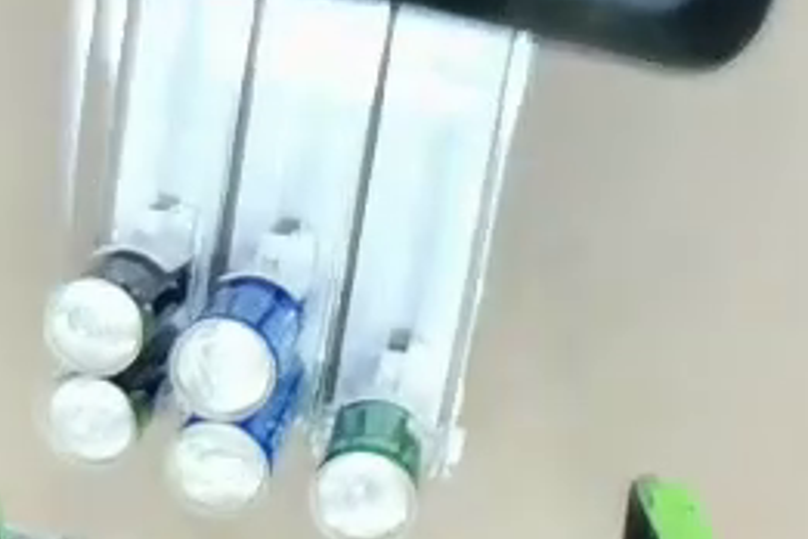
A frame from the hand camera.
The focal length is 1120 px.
What does the blue can at [227, 363] measure across?
Options: 162 millimeters | 49 millimeters | 89 millimeters
49 millimeters
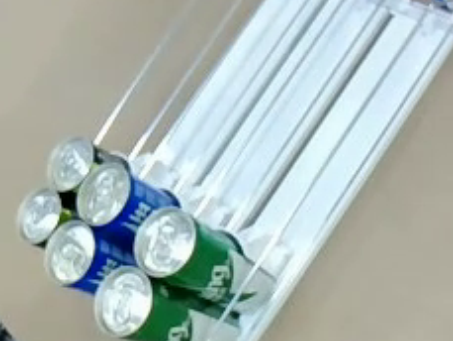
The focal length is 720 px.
What does the green can at [198, 260] measure across?
Options: 49 millimeters | 522 millimeters | 108 millimeters | 237 millimeters
49 millimeters
